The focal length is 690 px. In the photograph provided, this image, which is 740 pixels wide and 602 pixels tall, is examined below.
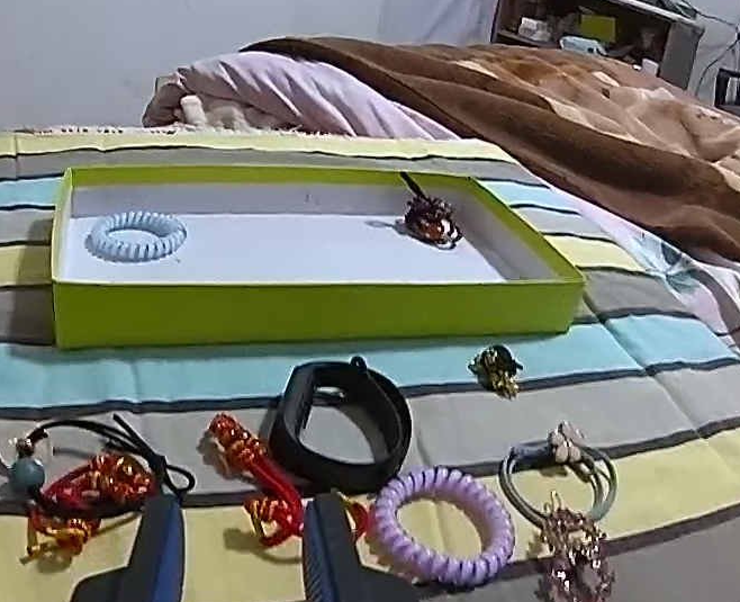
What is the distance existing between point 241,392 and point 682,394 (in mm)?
238

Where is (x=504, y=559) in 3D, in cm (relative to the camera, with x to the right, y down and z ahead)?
(5.0, 8.9, 22.8)

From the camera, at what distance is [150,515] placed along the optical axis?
106 mm

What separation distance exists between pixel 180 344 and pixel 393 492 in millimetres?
124

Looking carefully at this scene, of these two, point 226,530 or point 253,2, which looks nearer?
point 226,530

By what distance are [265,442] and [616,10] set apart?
8.517 ft

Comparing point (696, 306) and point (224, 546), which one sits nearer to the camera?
point (224, 546)

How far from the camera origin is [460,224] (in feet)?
1.593

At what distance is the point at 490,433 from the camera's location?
0.979 ft

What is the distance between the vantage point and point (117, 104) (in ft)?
4.826

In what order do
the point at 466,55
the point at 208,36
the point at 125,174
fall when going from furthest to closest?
the point at 208,36, the point at 466,55, the point at 125,174

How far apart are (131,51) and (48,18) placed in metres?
0.228

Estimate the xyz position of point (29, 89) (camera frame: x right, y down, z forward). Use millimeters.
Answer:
(-698, -460, 1282)

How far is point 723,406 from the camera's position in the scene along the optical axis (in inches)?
13.81

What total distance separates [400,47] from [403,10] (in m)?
1.222

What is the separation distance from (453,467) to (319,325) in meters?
0.095

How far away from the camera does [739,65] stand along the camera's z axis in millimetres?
2279

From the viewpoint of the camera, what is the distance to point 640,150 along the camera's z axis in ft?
2.782

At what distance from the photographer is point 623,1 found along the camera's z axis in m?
2.188

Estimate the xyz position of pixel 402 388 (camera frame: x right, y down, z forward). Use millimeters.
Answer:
(15, 40, 313)

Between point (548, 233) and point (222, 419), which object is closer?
point (222, 419)

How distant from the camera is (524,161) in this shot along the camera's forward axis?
810 millimetres

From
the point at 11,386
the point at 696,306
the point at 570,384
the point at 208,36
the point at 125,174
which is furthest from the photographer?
the point at 208,36
